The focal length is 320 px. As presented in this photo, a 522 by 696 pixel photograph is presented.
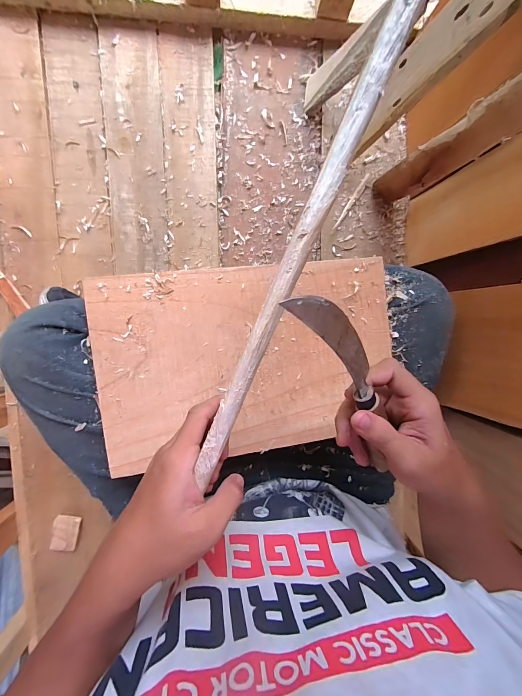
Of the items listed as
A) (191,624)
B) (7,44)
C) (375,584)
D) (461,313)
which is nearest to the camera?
(191,624)

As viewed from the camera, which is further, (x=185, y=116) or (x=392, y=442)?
(x=185, y=116)

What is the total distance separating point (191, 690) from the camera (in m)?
0.199

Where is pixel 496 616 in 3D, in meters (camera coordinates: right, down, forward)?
(0.175, 0.199, 0.238)

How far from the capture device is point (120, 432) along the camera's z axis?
33.2 centimetres

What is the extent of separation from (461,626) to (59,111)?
0.799m

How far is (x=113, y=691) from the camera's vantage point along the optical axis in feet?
0.731

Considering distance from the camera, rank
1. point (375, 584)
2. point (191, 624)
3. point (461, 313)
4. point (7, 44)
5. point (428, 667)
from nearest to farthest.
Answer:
point (428, 667) → point (191, 624) → point (375, 584) → point (461, 313) → point (7, 44)

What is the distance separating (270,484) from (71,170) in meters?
0.575

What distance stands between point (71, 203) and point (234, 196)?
0.271 metres

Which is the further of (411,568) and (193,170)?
(193,170)

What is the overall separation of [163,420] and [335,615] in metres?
0.227

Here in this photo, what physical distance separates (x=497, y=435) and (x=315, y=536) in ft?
0.882

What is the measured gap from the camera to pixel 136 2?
1.576 ft

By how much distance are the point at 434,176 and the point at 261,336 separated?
428mm

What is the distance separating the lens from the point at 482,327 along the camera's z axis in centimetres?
41.8

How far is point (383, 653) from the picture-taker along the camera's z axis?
0.217 meters

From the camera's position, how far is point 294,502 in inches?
14.28

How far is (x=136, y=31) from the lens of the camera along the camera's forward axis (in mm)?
516

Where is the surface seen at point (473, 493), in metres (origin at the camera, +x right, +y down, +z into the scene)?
(0.174, 0.119, 0.263)

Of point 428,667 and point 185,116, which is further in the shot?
point 185,116

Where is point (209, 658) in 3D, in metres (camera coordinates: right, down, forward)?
(-0.035, 0.210, 0.218)

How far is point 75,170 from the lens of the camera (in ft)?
1.732
